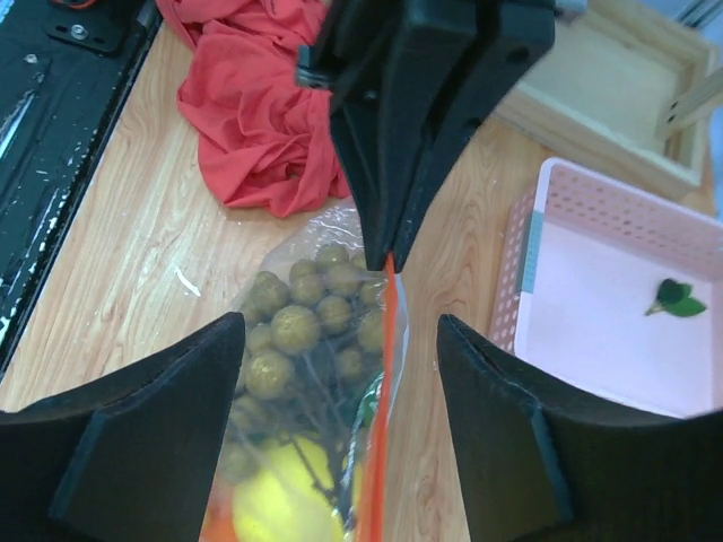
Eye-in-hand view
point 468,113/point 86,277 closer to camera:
point 468,113
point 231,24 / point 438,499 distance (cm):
49.7
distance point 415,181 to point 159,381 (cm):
12.8
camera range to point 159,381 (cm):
8.8
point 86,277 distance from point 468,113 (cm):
35.7
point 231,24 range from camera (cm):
44.0
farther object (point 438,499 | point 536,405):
point 438,499
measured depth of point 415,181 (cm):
18.2
